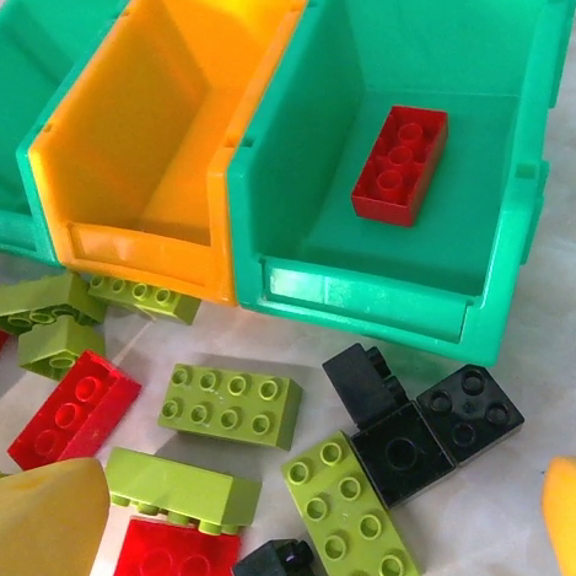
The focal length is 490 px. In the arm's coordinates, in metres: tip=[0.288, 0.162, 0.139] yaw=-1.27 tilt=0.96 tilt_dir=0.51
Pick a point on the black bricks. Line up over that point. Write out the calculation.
Black bricks: at (421, 435)
Going straight down, the gripper lands at: (411, 518)
Error right in the picture ≈ 0.009 m
Error up in the picture ≈ 0.030 m
Picture right, in the arm's axes = (cos(yaw), sin(yaw)) = (cos(-1.27), sin(-1.27)) = (0.296, -0.955)
Picture up, in the arm's axes = (-sin(yaw), cos(yaw)) = (0.955, 0.296)
Move = error right · picture right + error up · picture up = 0.009 · (0.296, -0.955) + 0.030 · (0.955, 0.296) = (0.031, 0.000) m
Goal = tip + move = (0.288, 0.162) + (0.031, 0.000) = (0.319, 0.162) m
Distance to move = √(0.031² + 0.000²) = 0.031 m
Lined up before moving (within 0.02 m)? 0.031 ≥ 0.02, so no
